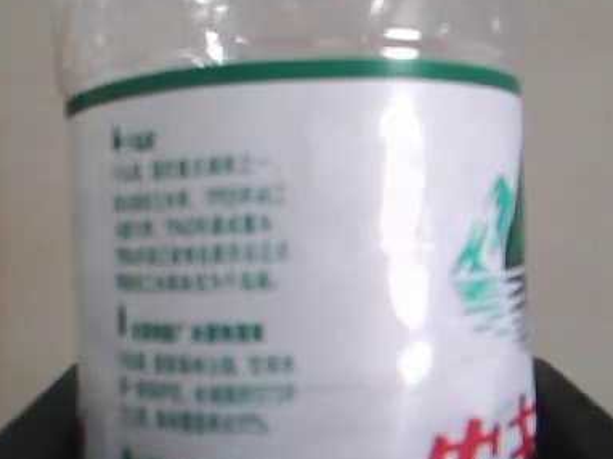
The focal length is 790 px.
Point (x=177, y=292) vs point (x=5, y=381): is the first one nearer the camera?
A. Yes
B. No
A. Yes
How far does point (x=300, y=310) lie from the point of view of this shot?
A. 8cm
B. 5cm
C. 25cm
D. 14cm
A. 8cm
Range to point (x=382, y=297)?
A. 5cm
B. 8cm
B. 8cm
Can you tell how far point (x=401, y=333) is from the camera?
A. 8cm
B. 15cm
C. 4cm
A. 8cm
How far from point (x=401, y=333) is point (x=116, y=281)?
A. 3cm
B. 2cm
A. 3cm
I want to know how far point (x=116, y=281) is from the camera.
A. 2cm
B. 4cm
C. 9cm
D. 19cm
C. 9cm
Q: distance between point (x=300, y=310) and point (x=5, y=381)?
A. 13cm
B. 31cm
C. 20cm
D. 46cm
B. 31cm
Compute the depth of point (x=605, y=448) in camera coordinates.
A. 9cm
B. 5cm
A. 9cm
